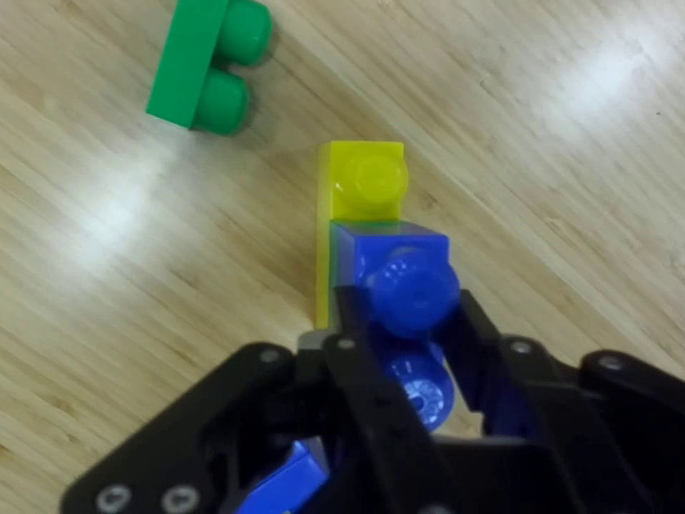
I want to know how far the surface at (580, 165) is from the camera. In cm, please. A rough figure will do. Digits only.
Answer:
28
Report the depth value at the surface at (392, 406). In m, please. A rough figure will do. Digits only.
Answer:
0.10
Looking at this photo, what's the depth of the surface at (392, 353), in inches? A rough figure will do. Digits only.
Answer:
6
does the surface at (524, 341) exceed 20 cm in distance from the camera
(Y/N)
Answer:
N
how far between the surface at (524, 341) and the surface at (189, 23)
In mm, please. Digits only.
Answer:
172
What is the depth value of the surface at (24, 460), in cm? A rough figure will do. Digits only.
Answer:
26
